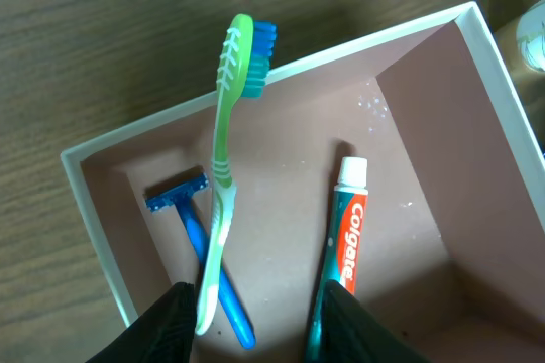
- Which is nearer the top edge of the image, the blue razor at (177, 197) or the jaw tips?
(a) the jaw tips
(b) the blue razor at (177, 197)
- (b)
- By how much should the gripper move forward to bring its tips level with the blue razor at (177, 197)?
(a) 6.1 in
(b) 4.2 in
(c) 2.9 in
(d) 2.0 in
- (b)
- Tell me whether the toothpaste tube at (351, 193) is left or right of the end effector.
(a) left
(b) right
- (b)
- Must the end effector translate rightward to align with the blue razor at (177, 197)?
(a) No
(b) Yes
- (a)
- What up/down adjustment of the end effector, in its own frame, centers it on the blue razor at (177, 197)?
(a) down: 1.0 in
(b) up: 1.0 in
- (a)
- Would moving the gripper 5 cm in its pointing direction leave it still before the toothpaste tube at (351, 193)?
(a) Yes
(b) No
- (a)
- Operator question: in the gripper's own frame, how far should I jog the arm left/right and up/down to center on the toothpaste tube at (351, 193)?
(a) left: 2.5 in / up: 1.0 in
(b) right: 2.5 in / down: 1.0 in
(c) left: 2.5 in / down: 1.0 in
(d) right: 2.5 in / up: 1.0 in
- (b)
